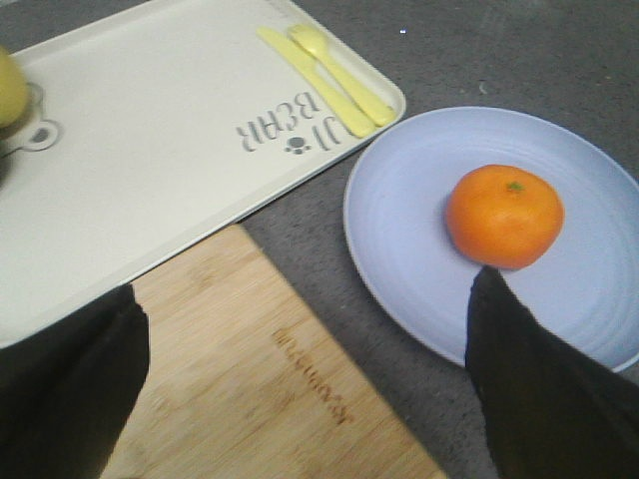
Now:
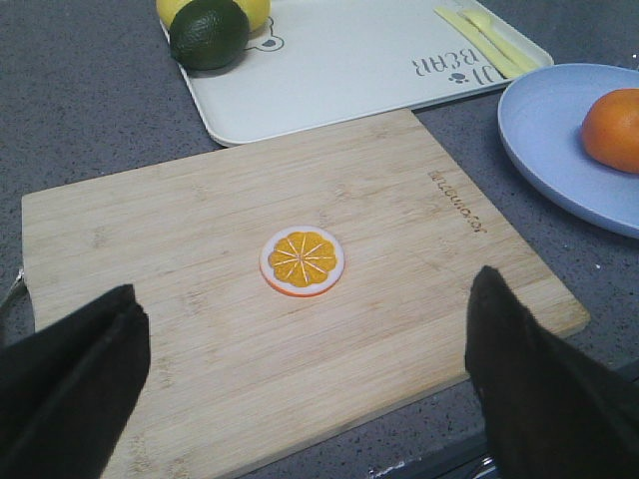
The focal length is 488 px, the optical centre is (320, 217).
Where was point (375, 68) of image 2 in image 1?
[192, 150]
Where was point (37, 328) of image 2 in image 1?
out of view
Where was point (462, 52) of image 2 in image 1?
[298, 99]
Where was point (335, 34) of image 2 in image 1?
[134, 100]
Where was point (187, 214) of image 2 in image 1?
out of view
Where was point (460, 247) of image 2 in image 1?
[324, 459]
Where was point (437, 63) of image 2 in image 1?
[269, 125]
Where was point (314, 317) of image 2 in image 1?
out of view
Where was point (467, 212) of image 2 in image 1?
[327, 390]
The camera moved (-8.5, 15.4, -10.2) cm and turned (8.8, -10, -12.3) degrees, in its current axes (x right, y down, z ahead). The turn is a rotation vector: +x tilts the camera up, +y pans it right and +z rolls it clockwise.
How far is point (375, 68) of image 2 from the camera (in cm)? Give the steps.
Match in image 1: (192, 150)
Lens distortion: small
Corrected for the turn = (192, 150) rotated by (-8.8, 10, 12.3) degrees = (289, 210)
Disparity in y = 210 - 68 = 142 px
Pixels from centre = 210 - 217 = -7 px
Depth = (focal length · move down - pixels from centre · move ahead) / disparity = (488 · 15.4 - (-7) · (-10.2)) / 142 = (7515.2 - 71.4) / 142 = 7443.8 / 142 = 52.4 cm
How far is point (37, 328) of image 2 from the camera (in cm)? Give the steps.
Match in image 1: out of view, so can't triangulate
Depth by eye ≈ 29.3 cm
